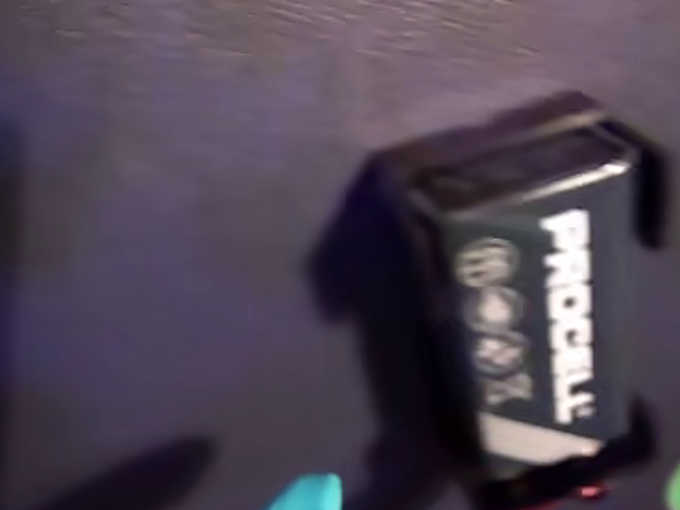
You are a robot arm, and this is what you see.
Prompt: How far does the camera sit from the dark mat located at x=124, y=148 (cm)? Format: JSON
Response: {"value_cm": 11.8}

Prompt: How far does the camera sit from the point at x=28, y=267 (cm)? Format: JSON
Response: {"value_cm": 12.1}

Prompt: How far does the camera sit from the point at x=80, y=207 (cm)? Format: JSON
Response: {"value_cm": 12.0}

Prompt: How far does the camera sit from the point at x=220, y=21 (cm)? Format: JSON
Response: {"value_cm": 11.6}

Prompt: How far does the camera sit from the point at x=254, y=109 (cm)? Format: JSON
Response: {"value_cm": 12.4}

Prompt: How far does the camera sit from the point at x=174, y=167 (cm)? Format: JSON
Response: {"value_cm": 12.3}

